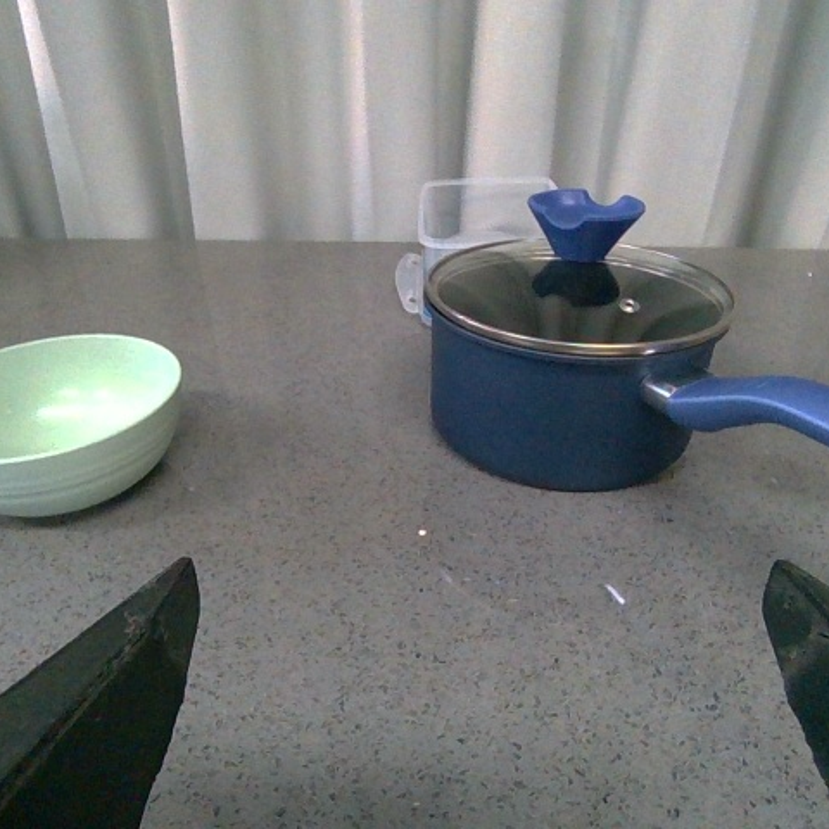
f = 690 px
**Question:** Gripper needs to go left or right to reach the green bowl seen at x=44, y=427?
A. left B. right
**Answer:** A

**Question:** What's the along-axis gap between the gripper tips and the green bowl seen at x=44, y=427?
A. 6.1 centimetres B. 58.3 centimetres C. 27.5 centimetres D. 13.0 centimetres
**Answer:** C

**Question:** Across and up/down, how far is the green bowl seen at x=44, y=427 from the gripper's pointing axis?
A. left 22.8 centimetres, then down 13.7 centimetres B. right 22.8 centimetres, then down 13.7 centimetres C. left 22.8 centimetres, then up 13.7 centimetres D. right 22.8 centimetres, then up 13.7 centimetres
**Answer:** A

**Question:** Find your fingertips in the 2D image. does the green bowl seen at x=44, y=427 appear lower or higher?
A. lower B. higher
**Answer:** B

